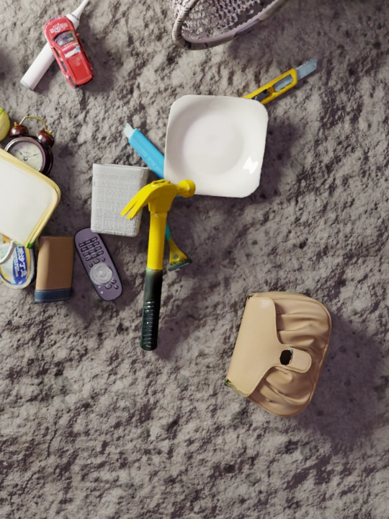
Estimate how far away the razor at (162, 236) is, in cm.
113.5
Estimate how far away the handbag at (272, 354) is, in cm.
110.2
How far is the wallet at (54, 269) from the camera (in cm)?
113.7
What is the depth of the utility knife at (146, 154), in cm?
113.0
